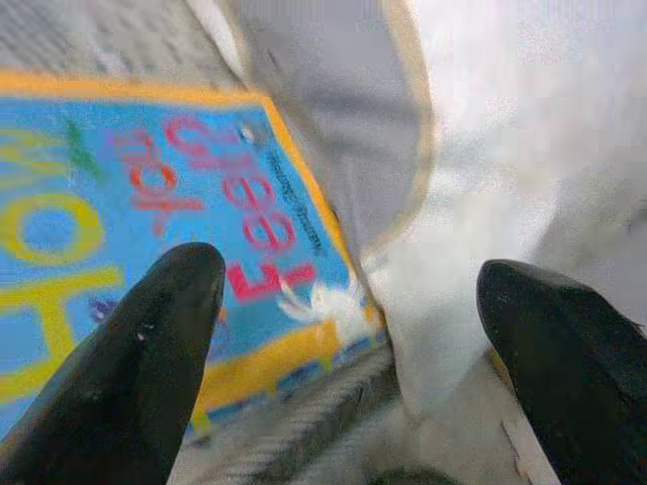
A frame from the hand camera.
What is the depth value of the point at 270,143 in millimetres? Return JSON. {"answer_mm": 234}
Does the gap between the lens and the point at 126,322 exceed 120mm? Return JSON. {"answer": false}
Say which is nearer to the lens: the point at 416,153 or the point at 329,264. Return JSON. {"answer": "point at 416,153"}
Tell me the distance from the camera to the point at 332,124. Answer in millimetres. Return JSON. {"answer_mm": 208}
Does the gap between the lens and the point at 243,236 exceed 300mm? Return JSON. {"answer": false}
